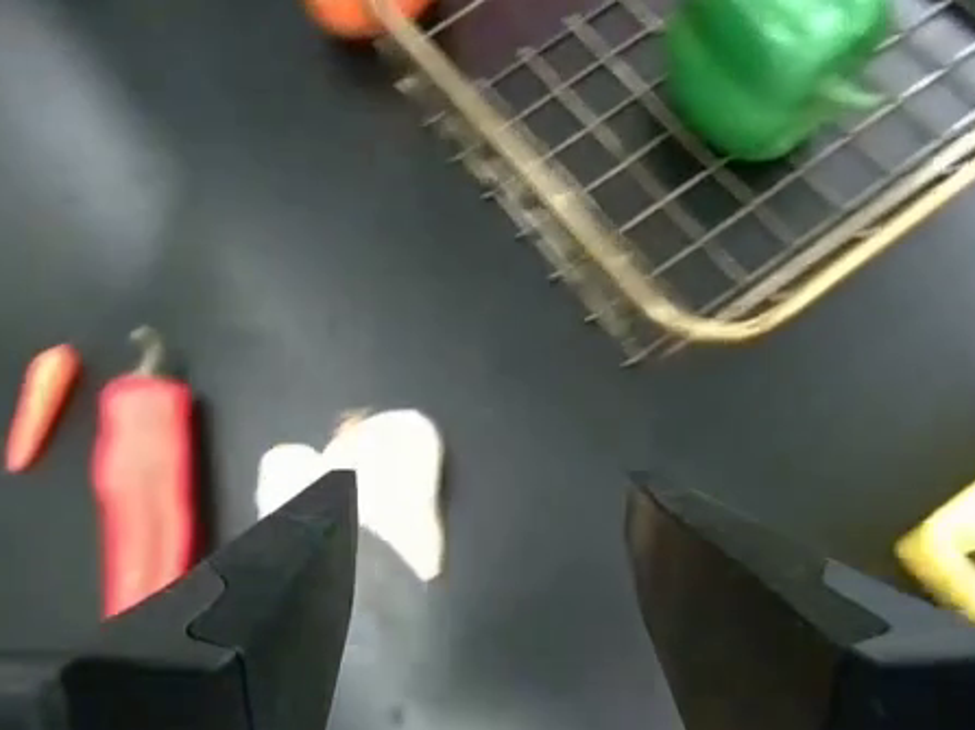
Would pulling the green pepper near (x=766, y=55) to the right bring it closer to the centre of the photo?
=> No
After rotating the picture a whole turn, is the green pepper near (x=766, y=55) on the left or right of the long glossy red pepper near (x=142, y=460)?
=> Right
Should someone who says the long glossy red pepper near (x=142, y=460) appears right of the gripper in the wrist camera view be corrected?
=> Yes
